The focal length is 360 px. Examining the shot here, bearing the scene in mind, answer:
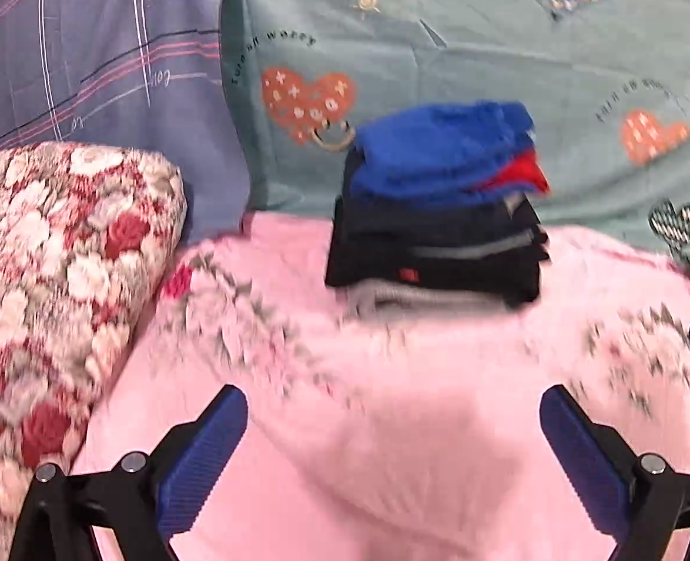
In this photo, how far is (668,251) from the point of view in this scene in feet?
1.546

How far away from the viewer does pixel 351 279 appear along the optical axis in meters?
0.374

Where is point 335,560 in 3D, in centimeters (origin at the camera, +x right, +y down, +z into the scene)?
(-1.5, 22.3, 22.6)

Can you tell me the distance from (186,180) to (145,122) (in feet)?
0.393

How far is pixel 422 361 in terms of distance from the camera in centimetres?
37.7

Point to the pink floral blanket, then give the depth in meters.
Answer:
[392,499], 0.267 meters

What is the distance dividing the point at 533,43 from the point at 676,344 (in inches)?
19.04

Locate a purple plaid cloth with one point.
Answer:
(69, 58)

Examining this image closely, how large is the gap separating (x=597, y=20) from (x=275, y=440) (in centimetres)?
67.0

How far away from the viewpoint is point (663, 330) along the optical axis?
37.5 centimetres

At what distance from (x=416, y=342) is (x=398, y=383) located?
0.058 meters

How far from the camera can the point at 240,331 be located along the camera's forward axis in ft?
1.346

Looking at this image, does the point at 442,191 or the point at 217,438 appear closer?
the point at 217,438

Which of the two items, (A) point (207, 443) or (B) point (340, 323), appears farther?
(B) point (340, 323)

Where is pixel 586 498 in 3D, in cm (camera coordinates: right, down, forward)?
(5.9, 5.6, 6.4)

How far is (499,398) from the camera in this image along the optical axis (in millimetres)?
337

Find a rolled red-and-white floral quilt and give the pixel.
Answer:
(33,311)

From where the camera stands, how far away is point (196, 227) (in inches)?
19.87

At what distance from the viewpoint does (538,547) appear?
0.213 meters

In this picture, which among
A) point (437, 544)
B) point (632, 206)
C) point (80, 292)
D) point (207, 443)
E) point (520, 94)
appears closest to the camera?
point (207, 443)
